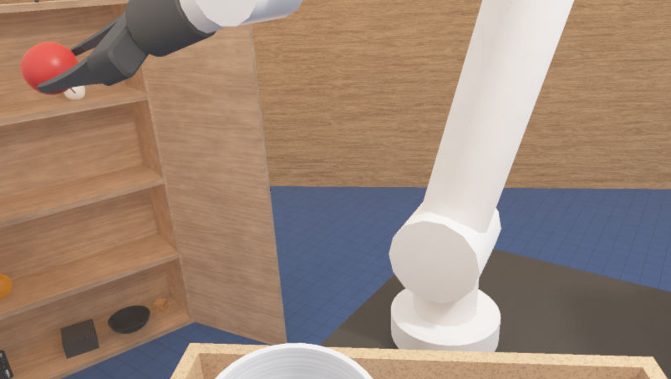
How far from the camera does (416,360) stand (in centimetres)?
33.1

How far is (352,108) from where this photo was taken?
2580 mm

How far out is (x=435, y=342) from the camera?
0.479 metres

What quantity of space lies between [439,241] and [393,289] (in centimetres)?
18.8

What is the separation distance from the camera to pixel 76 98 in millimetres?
1377

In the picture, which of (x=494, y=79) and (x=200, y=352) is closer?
(x=200, y=352)

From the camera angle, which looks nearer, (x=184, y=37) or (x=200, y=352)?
(x=200, y=352)

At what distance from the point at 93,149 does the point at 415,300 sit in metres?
1.335

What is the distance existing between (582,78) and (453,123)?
7.349ft

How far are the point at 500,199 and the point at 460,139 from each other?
2.192m

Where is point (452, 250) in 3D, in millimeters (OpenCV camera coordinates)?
(100, 53, 445)

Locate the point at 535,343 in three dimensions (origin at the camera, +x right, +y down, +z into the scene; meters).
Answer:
(0.199, 0.154, 0.518)

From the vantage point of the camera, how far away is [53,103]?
1366mm

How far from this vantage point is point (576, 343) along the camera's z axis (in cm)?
51.5

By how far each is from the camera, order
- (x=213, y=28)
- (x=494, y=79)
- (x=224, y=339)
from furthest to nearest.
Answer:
(x=224, y=339)
(x=213, y=28)
(x=494, y=79)

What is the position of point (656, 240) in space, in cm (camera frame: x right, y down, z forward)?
(126.4, 20.3, 205.6)

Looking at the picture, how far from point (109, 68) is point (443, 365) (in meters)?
0.447

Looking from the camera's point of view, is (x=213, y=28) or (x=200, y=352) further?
(x=213, y=28)

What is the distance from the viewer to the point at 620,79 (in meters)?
2.346

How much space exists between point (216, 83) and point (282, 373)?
1.132 m

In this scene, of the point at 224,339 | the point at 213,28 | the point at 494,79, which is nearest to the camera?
the point at 494,79

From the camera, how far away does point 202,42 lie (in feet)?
4.211

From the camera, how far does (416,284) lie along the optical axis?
47.5cm
